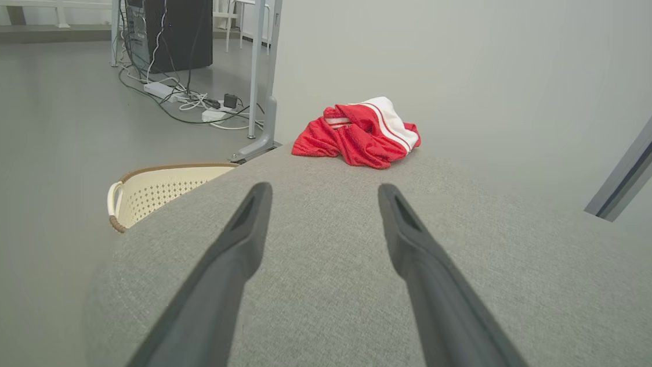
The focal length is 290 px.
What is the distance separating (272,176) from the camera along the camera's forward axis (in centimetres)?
36.8

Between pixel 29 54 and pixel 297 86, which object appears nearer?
pixel 297 86

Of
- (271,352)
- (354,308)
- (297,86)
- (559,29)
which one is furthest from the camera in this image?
(297,86)

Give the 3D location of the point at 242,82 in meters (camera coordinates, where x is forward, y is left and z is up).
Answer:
(1.902, 0.565, 0.683)

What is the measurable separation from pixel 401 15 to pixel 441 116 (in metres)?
0.286

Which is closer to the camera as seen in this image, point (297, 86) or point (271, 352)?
point (271, 352)

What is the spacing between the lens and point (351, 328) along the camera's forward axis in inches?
8.45

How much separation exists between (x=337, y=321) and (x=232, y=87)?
1.821 metres

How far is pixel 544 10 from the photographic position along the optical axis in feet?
1.870

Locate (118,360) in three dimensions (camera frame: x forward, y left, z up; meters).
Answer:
(0.188, 0.137, -0.117)

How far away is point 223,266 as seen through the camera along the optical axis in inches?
2.83

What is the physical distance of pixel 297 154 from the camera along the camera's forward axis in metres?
0.435

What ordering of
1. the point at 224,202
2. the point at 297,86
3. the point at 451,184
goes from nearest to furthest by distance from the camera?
1. the point at 224,202
2. the point at 451,184
3. the point at 297,86

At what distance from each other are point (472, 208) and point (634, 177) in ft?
1.897

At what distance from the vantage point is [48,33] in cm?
201.3

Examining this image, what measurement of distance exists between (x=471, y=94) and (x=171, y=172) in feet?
2.611

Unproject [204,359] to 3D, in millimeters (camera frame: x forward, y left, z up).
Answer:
(56, 24, -34)

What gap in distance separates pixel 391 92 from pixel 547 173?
455 mm

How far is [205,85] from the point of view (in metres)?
1.753

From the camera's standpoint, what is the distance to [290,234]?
0.281 metres

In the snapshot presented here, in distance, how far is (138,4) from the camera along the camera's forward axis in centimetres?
152.4

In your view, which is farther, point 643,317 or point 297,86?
point 297,86

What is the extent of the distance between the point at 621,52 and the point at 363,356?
30.67 inches
